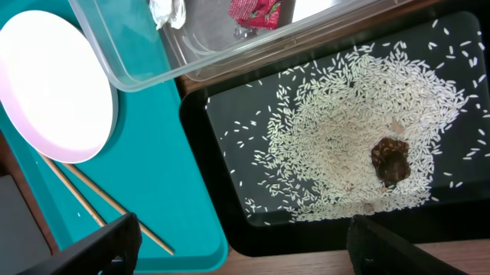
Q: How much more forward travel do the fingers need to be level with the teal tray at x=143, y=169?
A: 206 mm
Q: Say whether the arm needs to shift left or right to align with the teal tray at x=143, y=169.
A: Left
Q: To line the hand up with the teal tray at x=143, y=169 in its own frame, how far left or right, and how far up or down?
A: Left: 132 mm, down: 103 mm
